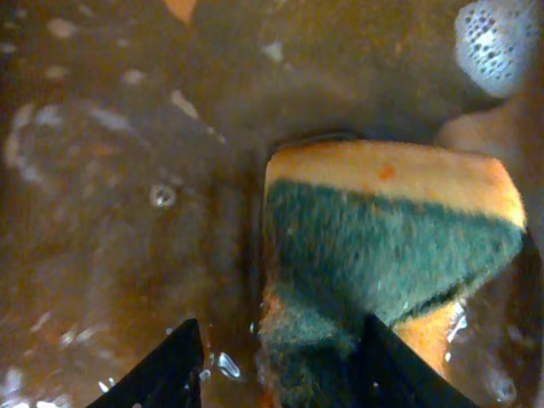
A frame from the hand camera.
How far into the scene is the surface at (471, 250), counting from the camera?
7.8 cm

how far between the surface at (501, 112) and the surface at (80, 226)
11.9 cm

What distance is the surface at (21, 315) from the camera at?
10.1 cm

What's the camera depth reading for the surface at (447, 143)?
10.0 cm

